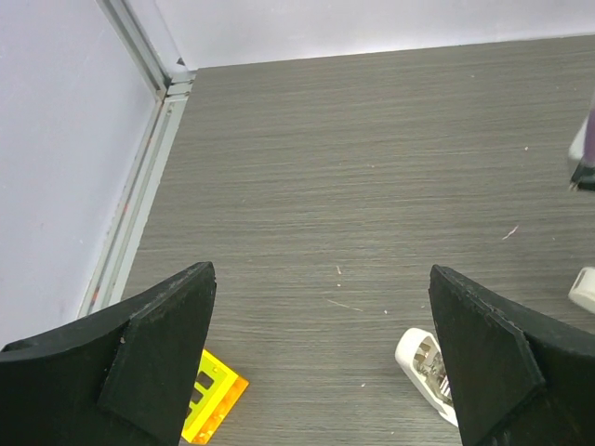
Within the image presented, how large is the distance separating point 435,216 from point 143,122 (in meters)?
0.48

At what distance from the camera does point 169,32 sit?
642mm

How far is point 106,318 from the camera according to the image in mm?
95

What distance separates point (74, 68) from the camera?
1.715 feet

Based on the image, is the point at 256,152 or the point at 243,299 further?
the point at 256,152

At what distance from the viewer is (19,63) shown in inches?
17.55

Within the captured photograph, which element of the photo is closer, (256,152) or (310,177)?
(310,177)

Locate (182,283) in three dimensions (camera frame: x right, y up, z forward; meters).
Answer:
(-0.034, -0.018, 0.122)

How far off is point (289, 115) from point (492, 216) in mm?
301

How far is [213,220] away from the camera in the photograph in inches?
19.39

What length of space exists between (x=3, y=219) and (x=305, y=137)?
1.131ft

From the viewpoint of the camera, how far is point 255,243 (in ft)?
1.52

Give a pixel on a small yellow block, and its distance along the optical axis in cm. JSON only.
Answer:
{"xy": [210, 407], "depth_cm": 34.4}

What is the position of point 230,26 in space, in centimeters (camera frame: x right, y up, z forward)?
(-10.1, 30.0, 62.1)

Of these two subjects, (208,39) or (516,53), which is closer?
(516,53)

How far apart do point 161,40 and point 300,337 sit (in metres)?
0.52

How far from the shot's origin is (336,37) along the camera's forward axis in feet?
2.01

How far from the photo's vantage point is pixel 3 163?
42.4 cm
